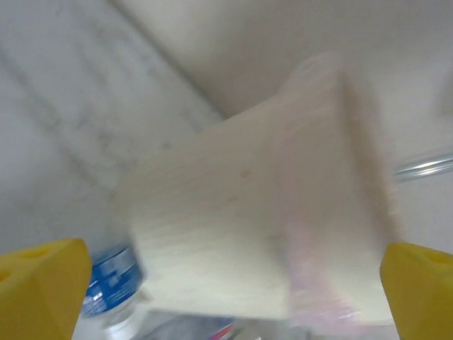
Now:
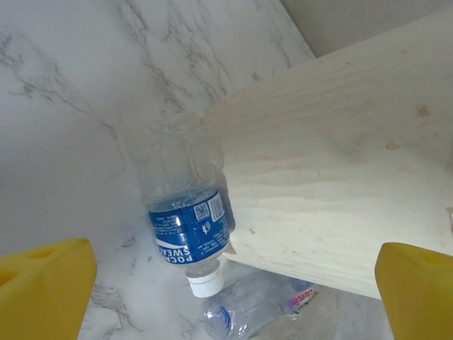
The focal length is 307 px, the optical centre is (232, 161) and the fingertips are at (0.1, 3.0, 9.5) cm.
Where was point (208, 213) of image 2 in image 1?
[115, 268]
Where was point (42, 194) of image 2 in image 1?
out of view
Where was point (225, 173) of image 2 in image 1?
[134, 231]
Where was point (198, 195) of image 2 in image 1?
[108, 252]
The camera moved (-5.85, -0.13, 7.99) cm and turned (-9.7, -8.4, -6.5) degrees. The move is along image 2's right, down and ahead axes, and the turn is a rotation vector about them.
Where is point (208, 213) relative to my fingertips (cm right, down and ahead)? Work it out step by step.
In image 1: (115, 268)
Lens distortion: small
Without the rotation = (115, 268) rotated by (9.7, 8.4, 6.5) degrees = (160, 199)
Parallax in x = 160 - 208 = -48 px
Pixels from centre = 160 - 232 = -72 px
Depth = (focal length * move right - pixels from centre * move ahead) / parallax = (307 * (-5.85) - (-72) * 7.99) / (-48) = (-1795.95 - (-575.28)) / (-48) = -1220.67 / (-48) = 25.4 cm
Right of the camera = (x - centre x) * depth / focal length = (208 - 232) * 25.4 / 307 = -2.0 cm
Down from the camera = (y - centre y) * depth / focal length = (213 - 161) * 25.4 / 307 = 4.3 cm
From the fingertips = (right, down, depth) - fingertips = (-2.0, 4.3, 25.4) - (0.1, 3.0, 9.5) = (-2.1, 1.3, 15.9) cm
Is that point where the fingertips would close? no
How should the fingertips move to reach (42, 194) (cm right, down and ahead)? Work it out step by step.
In image 1: out of view, so can't triangulate
Depth by eye ≈ 21.4 cm
Right of the camera ≈ -13.4 cm
Down from the camera ≈ 2.3 cm
From the fingertips = (right, down, depth) - fingertips = (-13.4, 2.3, 21.4) - (0.1, 3.0, 9.5) = (-13.5, -0.7, 11.9) cm
Is that point where the fingertips would close? no
